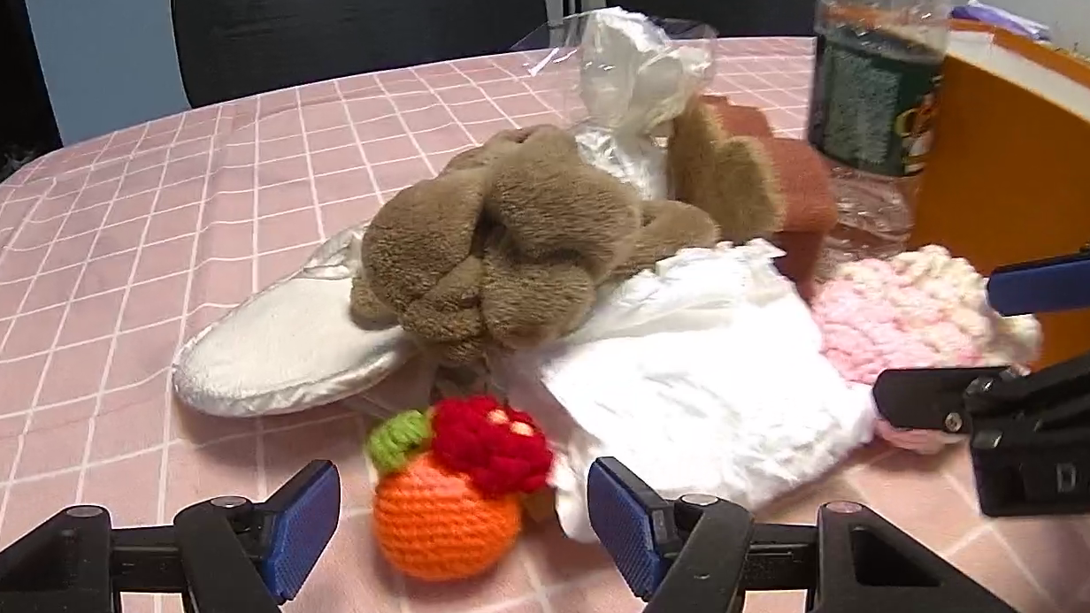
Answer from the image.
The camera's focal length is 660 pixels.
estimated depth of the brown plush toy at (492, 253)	7.1 inches
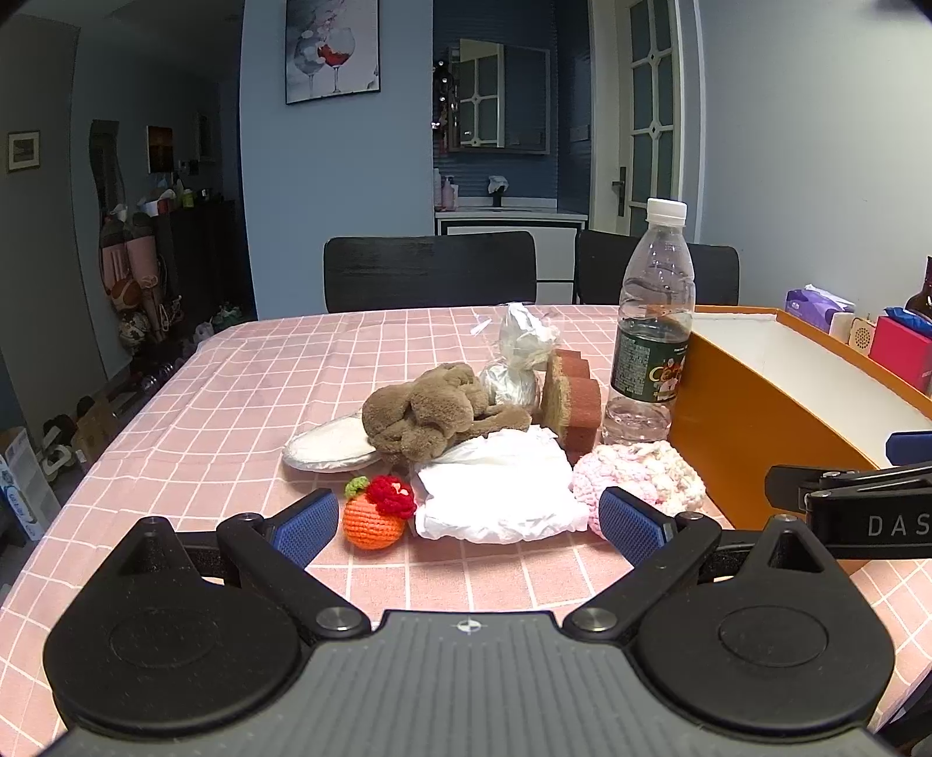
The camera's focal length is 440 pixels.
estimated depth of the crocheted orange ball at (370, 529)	10.2 inches
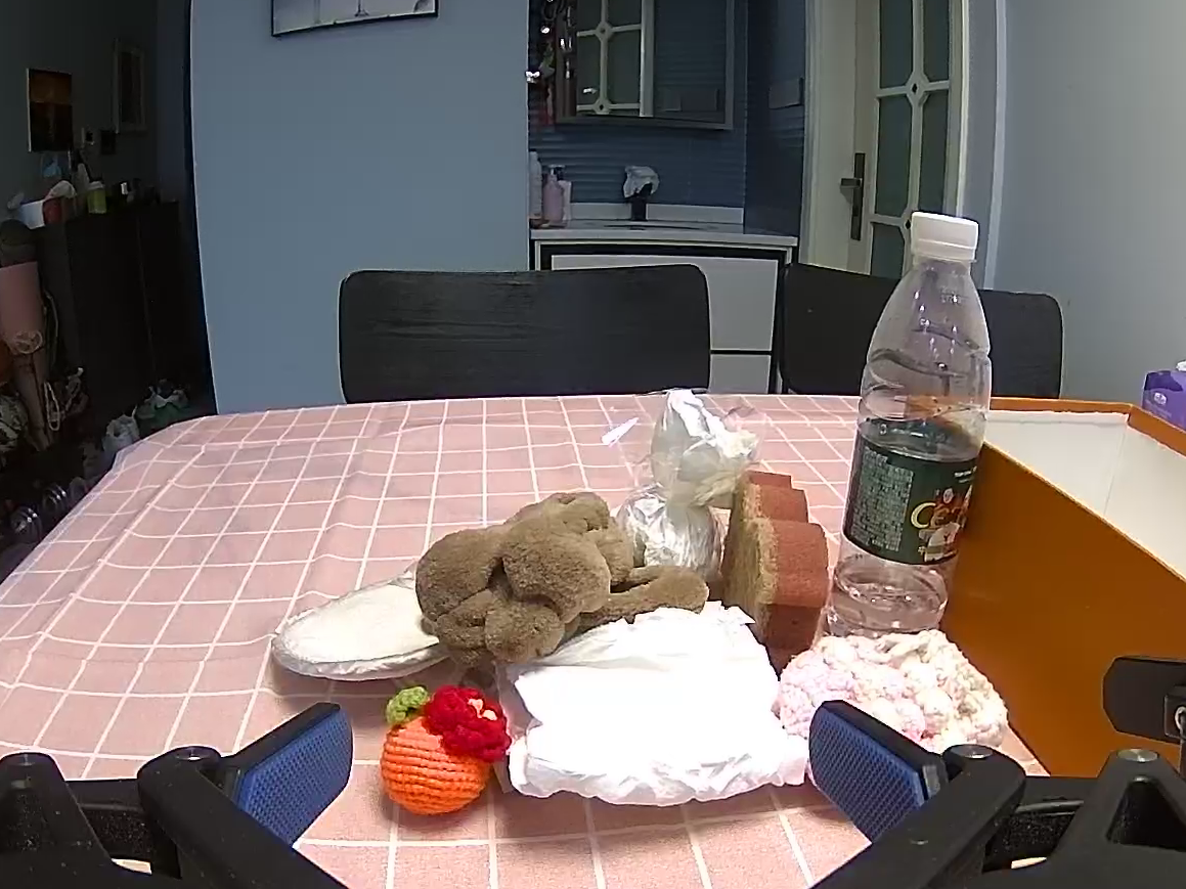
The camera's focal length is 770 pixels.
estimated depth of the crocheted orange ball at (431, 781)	10.2 inches
